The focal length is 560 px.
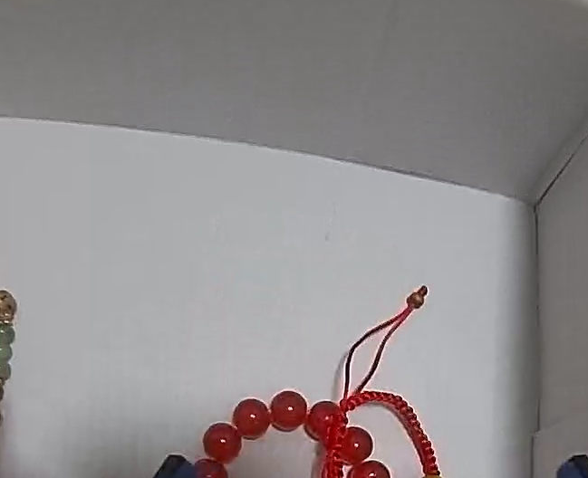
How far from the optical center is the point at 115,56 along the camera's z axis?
22.5 cm

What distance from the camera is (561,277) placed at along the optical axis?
21.0cm

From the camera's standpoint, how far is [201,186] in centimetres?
25.1

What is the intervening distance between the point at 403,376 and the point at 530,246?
0.09 meters

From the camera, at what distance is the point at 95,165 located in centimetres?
25.5

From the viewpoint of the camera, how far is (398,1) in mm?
181

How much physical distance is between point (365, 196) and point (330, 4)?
94 millimetres

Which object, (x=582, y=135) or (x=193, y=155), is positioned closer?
(x=582, y=135)

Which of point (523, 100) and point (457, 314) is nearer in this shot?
point (523, 100)

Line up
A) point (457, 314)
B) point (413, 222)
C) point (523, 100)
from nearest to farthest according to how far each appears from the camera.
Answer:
point (523, 100), point (457, 314), point (413, 222)

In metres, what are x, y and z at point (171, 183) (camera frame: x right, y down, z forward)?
(-0.056, -0.026, 0.251)

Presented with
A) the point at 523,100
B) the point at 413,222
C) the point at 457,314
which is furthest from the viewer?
the point at 413,222

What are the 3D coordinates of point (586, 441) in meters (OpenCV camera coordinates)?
(0.098, 0.067, 0.160)

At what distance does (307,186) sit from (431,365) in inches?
3.83

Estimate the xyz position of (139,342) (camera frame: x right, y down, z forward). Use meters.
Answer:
(-0.062, 0.039, 0.214)

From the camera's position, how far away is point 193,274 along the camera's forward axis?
0.753ft

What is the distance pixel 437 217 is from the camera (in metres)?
0.25

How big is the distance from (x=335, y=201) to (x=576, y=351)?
122 mm

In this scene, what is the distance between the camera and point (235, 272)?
0.756 ft

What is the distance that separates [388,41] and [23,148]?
0.603 feet

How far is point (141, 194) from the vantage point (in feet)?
0.81

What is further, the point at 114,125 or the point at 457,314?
the point at 114,125

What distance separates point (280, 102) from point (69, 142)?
0.358ft
